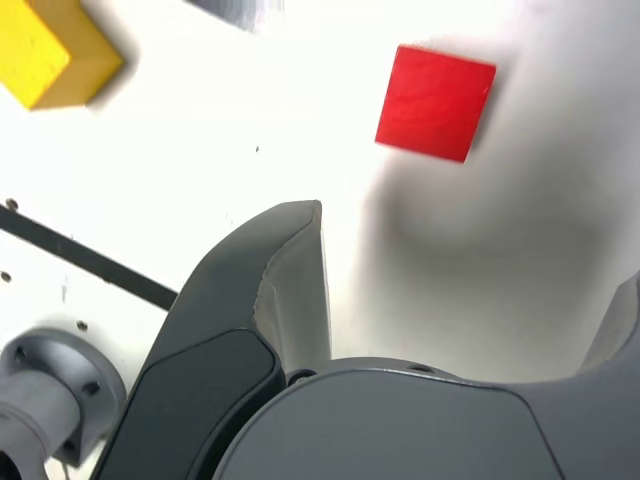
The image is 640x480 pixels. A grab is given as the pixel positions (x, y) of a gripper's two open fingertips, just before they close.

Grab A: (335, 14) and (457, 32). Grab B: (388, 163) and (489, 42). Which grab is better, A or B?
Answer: B

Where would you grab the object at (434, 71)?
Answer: [[363, 88], [492, 117]]

